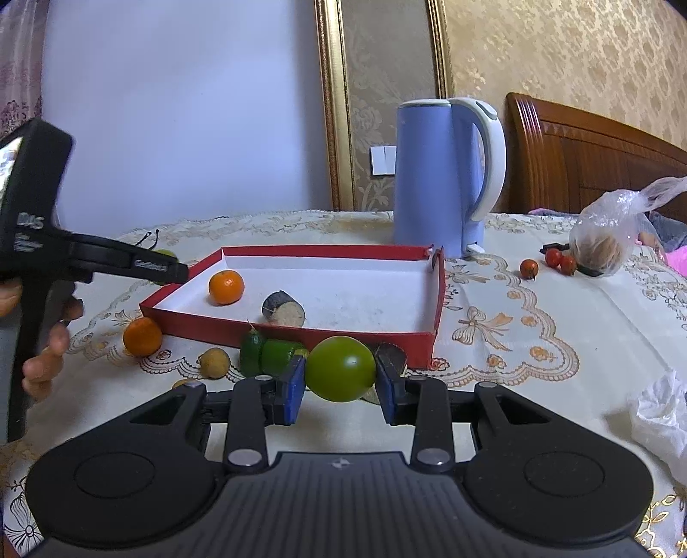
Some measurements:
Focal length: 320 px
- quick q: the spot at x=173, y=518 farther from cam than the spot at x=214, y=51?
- No.
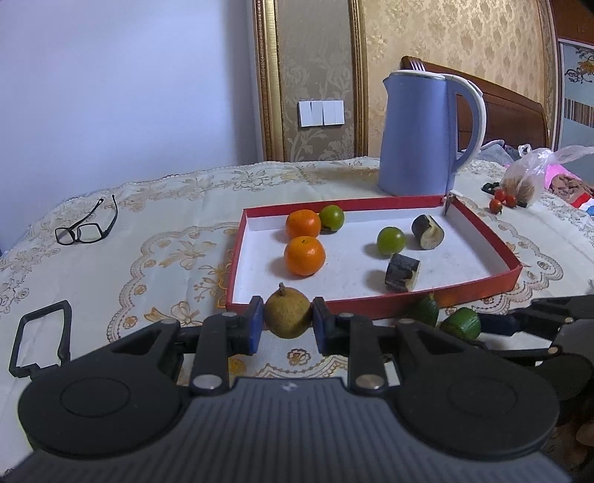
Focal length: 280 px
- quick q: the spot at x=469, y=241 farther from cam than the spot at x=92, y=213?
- No.
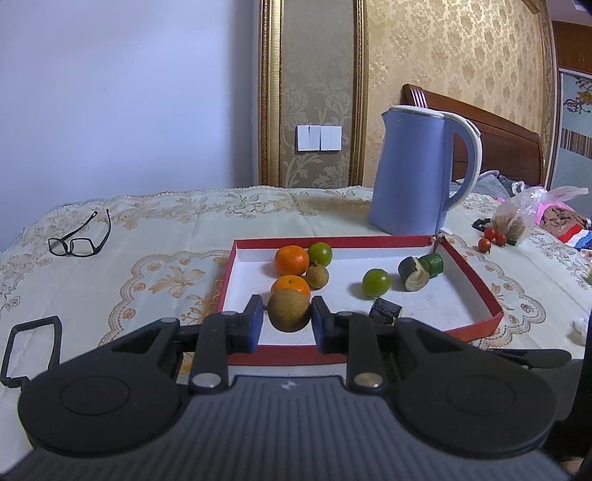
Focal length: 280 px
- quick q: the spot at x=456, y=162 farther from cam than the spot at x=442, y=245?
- Yes.
